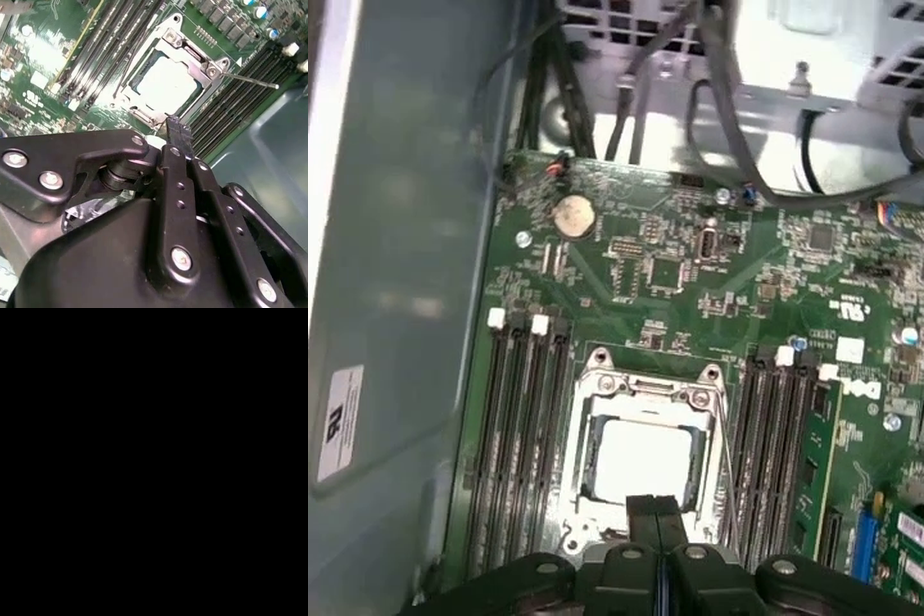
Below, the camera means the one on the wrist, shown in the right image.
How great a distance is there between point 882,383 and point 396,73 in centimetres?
24.5

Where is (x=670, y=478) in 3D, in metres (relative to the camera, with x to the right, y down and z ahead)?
(0.026, 0.082, 0.241)

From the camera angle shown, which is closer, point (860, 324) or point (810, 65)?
point (810, 65)

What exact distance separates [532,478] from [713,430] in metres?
0.091

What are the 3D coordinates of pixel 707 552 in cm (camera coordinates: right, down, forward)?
(2.0, 5.3, 11.0)

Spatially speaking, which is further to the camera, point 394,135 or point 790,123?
point 790,123

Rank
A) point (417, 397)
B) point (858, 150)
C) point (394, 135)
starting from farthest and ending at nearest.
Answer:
point (858, 150)
point (417, 397)
point (394, 135)

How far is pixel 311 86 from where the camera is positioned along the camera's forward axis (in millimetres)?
103

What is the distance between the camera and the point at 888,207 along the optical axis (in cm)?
23.3

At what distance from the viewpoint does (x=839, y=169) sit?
265 mm

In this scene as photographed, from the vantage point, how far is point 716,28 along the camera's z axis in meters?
0.185

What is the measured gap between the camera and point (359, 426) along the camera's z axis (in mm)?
155

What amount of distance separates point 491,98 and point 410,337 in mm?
115

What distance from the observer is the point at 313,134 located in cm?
10.3

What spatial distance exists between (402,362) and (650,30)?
188mm

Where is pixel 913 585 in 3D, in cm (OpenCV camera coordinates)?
(12.3, 11.5, 20.5)

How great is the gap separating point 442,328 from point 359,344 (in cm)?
6.6

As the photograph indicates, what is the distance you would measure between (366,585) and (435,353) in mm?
87

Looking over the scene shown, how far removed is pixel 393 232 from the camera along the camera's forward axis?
0.159 metres

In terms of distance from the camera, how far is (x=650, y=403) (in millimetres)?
243

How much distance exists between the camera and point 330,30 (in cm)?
10.3

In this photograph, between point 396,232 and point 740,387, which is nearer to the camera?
point 396,232

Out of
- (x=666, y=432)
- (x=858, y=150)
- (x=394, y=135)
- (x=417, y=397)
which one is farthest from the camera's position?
(x=858, y=150)
